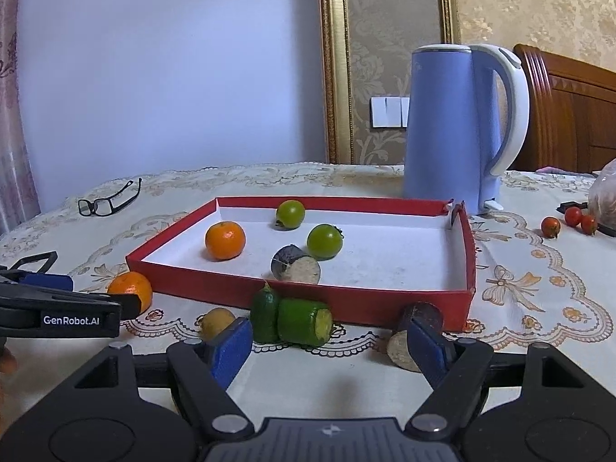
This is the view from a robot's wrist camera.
Using pixel coordinates with the origin at the top-left corner, does the kettle have a smaller x value than the cut cucumber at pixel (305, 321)?
no

If this photo were cropped to just its left half, would most of the kettle survive the crop?
no

